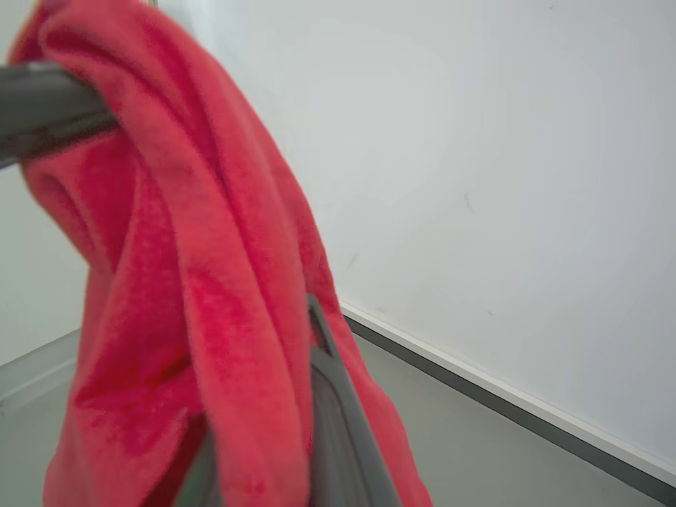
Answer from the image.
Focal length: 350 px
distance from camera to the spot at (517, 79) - 45 centimeters
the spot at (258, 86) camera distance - 72 centimeters
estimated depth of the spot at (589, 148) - 43 centimeters
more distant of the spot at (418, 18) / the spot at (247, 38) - The spot at (247, 38)
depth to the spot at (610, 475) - 51 centimeters
